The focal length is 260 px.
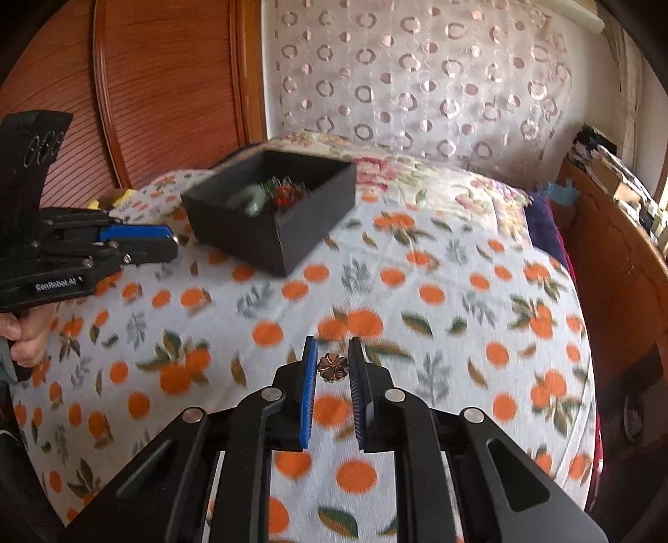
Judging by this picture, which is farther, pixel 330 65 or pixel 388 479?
pixel 330 65

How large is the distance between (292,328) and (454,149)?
6.512 feet

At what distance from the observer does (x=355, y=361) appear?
0.327 ft

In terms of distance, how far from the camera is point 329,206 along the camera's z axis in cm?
21.8

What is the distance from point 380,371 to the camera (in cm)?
9.1

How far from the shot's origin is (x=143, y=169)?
0.705 metres

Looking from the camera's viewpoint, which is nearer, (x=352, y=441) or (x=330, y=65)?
(x=352, y=441)

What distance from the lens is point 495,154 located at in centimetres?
144.1

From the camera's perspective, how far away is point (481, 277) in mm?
208

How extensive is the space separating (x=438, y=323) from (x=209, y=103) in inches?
49.38

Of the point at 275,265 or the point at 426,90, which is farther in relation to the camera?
the point at 426,90

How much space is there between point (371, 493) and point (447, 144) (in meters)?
2.047

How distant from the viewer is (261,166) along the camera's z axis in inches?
11.12

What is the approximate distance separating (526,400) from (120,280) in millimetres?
379

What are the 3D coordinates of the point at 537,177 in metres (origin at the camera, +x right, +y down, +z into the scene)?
(1.552, -0.791, 1.363)

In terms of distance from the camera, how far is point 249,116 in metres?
1.130

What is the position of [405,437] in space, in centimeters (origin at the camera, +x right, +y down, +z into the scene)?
(2.0, 4.3, 6.0)

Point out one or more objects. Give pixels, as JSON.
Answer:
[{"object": "ring-patterned curtain", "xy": [417, 75]}]
